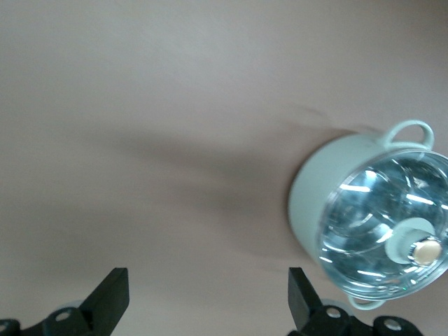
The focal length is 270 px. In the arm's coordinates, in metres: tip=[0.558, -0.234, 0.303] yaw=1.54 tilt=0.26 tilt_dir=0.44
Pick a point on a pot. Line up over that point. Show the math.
Pot: pixel (308, 203)
Where the gripper would land: (197, 151)
Gap right in the picture ≈ 0.162 m
Gap up in the picture ≈ -0.068 m
Picture right, in the arm's axes = (cos(yaw), sin(yaw)) = (cos(1.54), sin(1.54)) = (0.031, 1.000)
Picture up, in the arm's axes = (-sin(yaw), cos(yaw)) = (-1.000, 0.031)
Move = gap right × picture right + gap up × picture up = 0.162 × (0.031, 1.000) + (-0.068) × (-1.000, 0.031) = (0.073, 0.160) m
Target = tip + move = (0.558, -0.234) + (0.073, 0.160) = (0.631, -0.074) m
Length of the move = √(0.073² + 0.160²) = 0.176 m
Lined up to begin with (within 0.02 m)? 0.176 ≥ 0.02, so no
